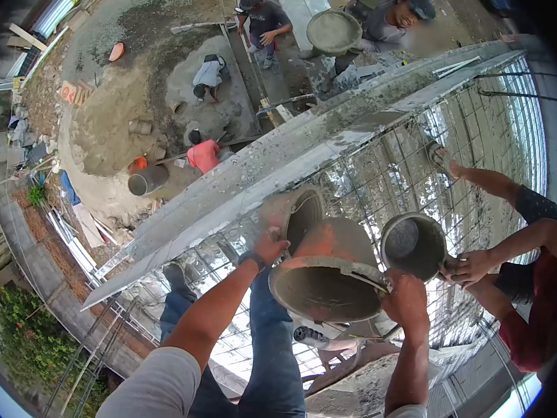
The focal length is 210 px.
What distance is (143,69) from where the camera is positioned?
3000 mm

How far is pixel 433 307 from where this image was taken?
1.25 metres

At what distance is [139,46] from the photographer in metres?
2.84

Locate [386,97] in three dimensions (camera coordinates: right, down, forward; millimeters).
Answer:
(684, -691, 1075)

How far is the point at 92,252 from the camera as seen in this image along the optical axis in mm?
4073

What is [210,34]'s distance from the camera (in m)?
2.73

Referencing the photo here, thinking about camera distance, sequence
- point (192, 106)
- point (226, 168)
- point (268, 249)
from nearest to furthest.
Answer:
point (268, 249) < point (226, 168) < point (192, 106)

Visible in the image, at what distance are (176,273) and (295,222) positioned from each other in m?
0.58

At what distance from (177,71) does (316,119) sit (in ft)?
11.72

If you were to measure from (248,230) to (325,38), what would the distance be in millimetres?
1008

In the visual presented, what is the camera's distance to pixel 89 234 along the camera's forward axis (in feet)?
12.72

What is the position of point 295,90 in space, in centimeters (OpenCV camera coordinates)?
(36.0, -229.9, 370.2)

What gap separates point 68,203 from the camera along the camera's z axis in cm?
364.9

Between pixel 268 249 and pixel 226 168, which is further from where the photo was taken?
pixel 226 168

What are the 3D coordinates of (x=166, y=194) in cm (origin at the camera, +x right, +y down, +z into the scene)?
(-224.1, -30.3, 387.4)

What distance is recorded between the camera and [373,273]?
0.38m

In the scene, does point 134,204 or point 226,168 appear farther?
point 134,204

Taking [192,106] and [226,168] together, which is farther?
[192,106]

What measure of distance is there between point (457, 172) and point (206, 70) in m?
3.31

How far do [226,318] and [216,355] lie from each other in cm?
126.9

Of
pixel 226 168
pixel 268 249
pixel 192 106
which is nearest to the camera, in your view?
pixel 268 249

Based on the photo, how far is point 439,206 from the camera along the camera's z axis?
38.76 inches

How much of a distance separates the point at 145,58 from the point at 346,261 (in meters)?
5.01
